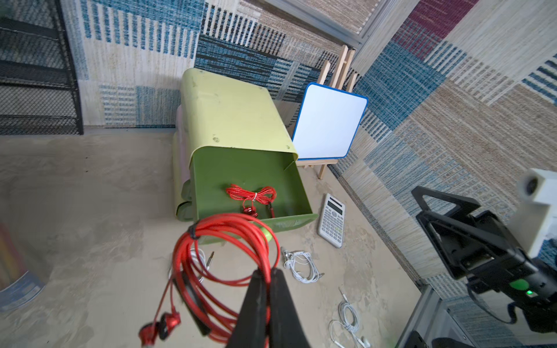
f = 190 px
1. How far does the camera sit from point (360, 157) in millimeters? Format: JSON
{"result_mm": 777}
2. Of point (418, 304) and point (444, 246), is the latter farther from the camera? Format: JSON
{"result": false}
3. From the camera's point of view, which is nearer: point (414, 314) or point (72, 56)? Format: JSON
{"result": "point (72, 56)"}
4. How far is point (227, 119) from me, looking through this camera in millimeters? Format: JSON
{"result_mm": 319}
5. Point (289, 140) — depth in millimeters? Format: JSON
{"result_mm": 363}
